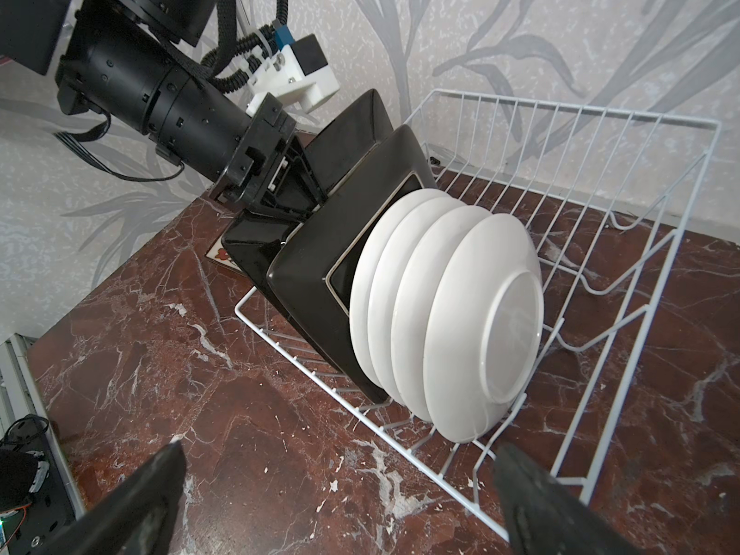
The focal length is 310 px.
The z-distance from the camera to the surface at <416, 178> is 12 inches.
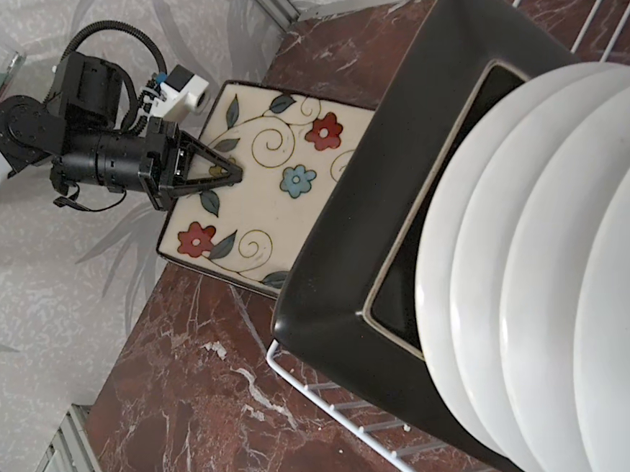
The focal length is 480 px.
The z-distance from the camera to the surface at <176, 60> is 30 inches.
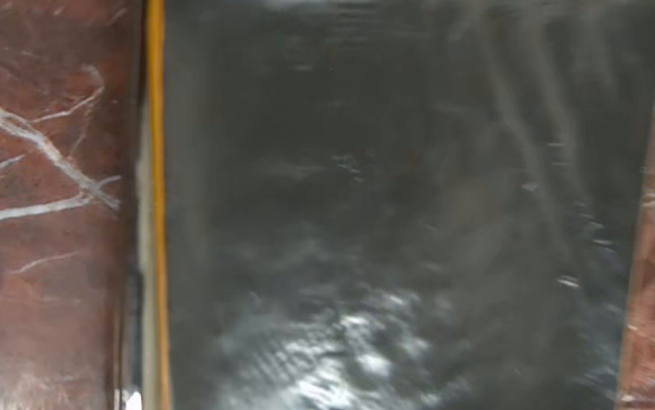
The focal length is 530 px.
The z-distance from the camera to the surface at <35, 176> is 7 inches.
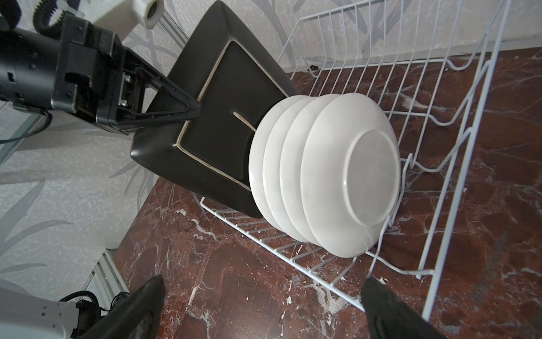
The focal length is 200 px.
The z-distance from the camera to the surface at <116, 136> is 25 inches.
